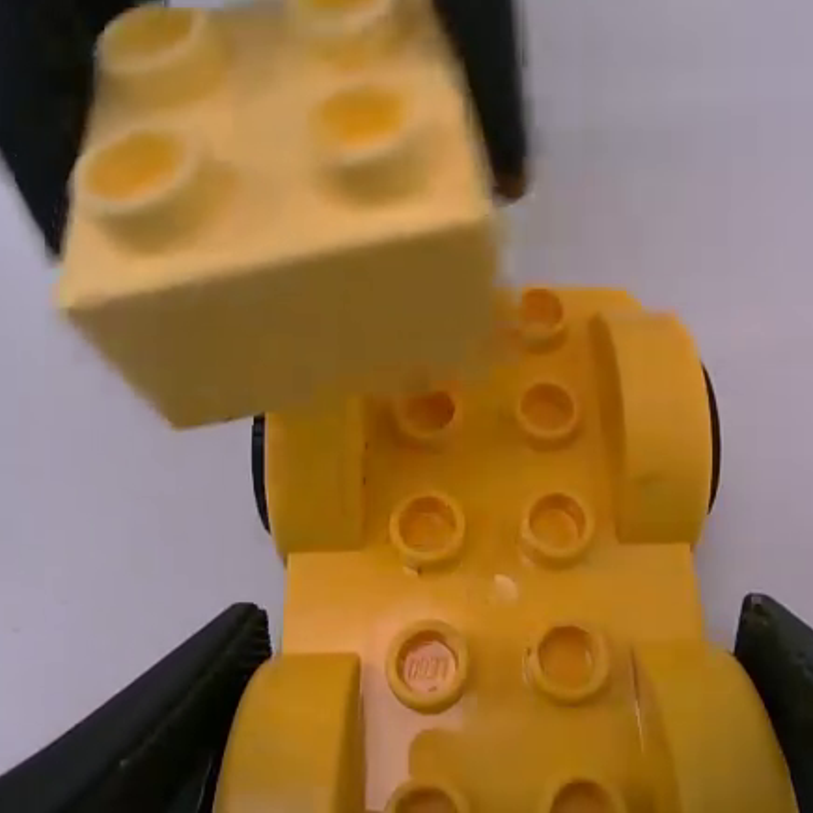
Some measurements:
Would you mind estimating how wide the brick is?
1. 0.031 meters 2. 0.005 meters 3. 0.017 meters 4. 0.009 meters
1

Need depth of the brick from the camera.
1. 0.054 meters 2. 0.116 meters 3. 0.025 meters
1

